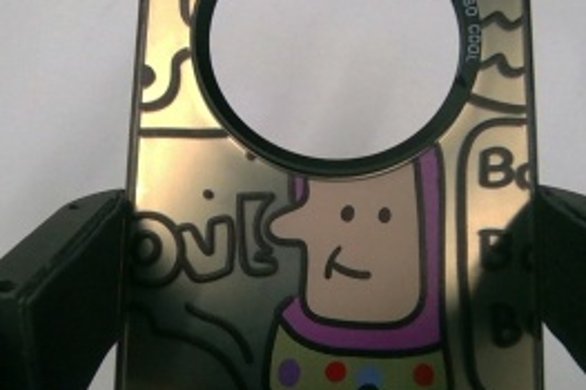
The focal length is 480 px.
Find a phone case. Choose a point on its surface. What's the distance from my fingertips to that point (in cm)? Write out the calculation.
Where the fingertips would meet: pixel (320, 213), depth ≈ 11.2 cm
Phone case: pixel (330, 324), depth ≈ 7.7 cm
Ahead = object depth − fingertip depth = 7.7 − 11.2 = -3.5 cm
Right of the fingertips ≈ -0.2 cm
Down from the fingertips ≈ 1.6 cm
Distance = √(ahead² + right² + down²) = √((-3.5)² + (-0.2)² + 1.6²) = 3.9 cm
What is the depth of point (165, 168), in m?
0.085
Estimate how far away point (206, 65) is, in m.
0.085
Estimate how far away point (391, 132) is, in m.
0.203
